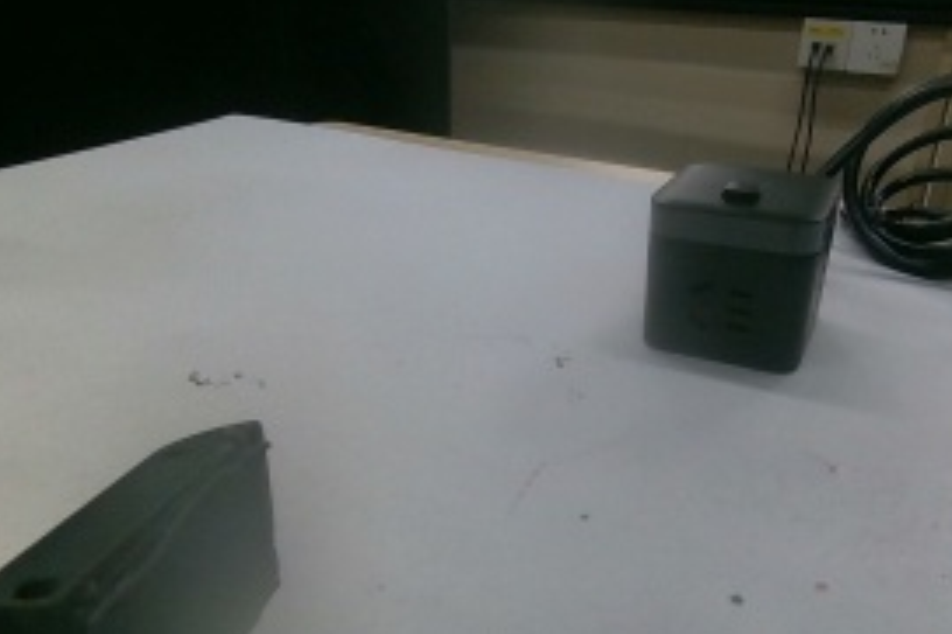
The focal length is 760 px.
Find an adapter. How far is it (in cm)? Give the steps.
Pixel: (743, 218)
Opposite edges: (649, 256), (819, 276)
Size in the image = √((819 − 649)² + (276 − 256)²) = 171 px
Physical size ≈ 5.8 cm
Depth = focal length × physical size / size in the image = 760 × 5.8 / 171 = 25.8 cm
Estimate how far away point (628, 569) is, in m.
0.19
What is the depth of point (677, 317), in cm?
27.7
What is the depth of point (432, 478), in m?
0.22
